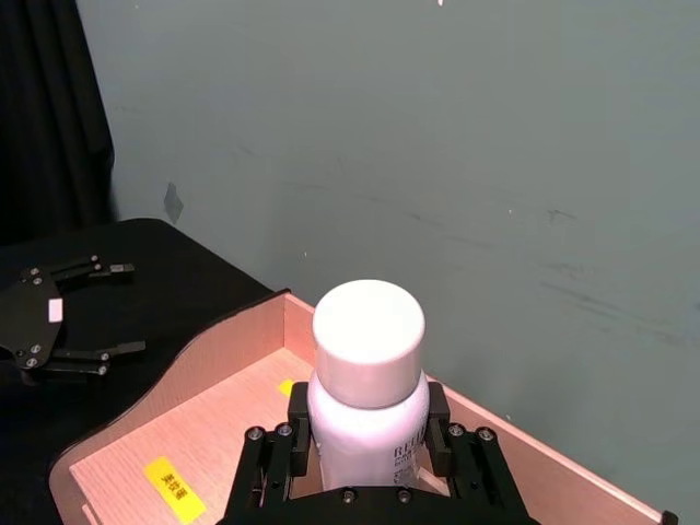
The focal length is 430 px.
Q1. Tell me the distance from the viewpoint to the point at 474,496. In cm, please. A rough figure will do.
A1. That's 12 cm.

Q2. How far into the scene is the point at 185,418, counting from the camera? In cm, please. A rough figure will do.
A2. It's roughly 30 cm from the lens.

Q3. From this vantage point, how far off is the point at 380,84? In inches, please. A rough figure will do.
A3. 16 in or so.

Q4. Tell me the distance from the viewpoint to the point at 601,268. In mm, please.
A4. It's about 319 mm away.

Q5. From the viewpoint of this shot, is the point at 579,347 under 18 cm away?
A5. no

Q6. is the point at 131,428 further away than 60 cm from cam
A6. no

